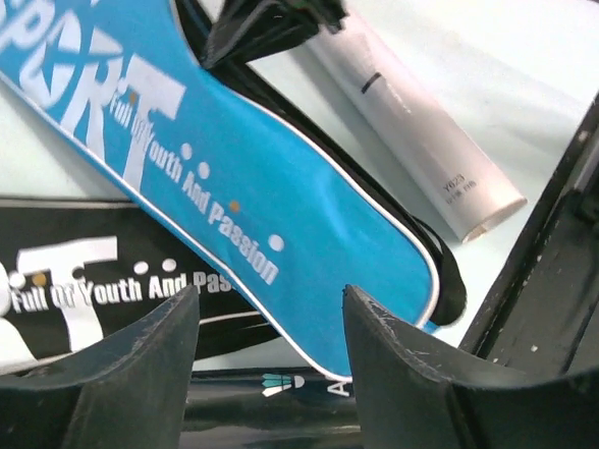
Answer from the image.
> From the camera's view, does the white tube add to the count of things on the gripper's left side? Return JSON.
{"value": "no"}
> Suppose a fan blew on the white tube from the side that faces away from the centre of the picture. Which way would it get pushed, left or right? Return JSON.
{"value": "left"}
